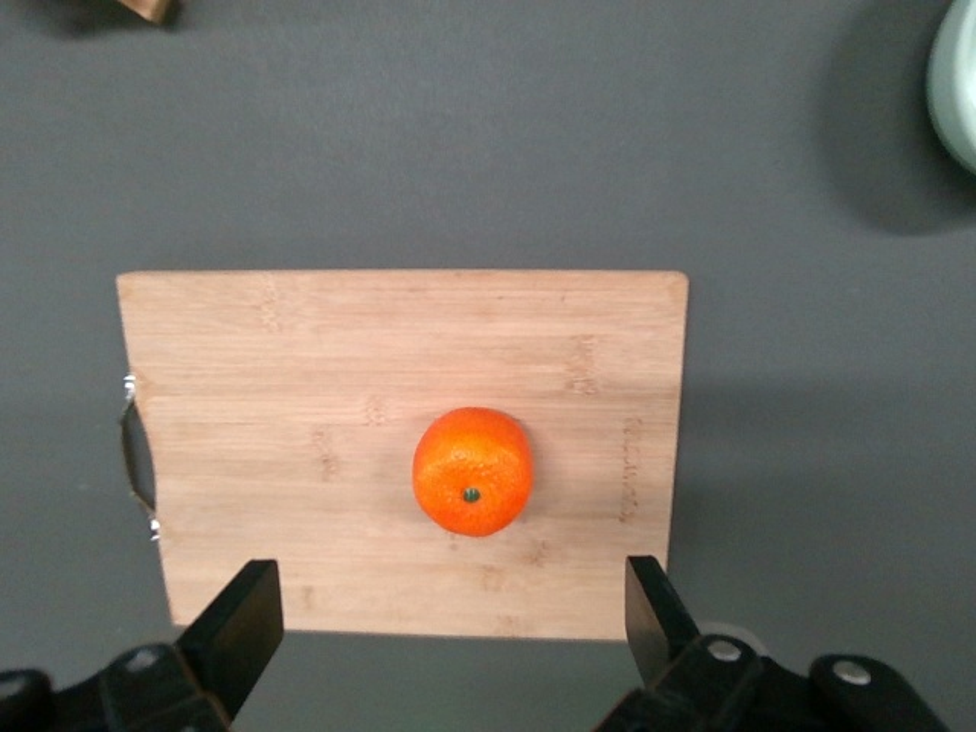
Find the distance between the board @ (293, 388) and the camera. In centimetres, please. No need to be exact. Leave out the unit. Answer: 36
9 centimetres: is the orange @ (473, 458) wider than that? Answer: no
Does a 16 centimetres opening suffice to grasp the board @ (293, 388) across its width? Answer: no
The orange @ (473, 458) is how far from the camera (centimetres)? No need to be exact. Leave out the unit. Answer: 31
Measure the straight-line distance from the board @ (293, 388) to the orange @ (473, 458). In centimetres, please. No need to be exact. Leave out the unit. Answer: 13
